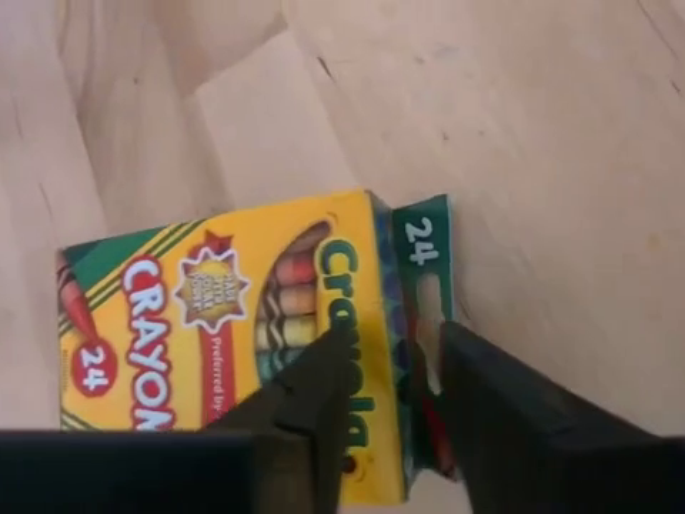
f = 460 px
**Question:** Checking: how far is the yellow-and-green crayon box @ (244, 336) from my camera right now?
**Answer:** 0.107 metres

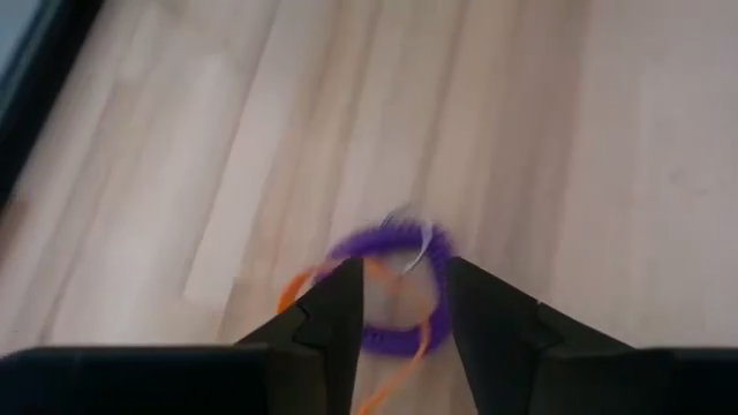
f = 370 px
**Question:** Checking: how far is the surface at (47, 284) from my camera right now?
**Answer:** 0.184 metres

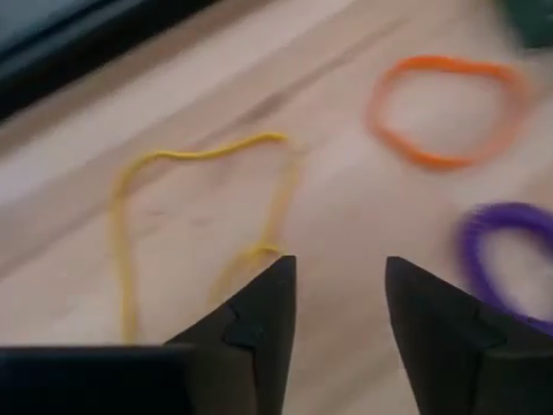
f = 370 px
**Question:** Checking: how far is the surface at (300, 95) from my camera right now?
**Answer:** 0.164 metres

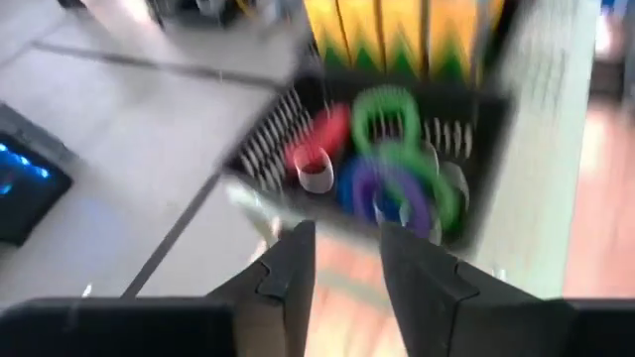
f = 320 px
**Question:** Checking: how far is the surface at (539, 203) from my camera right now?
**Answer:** 0.195 metres

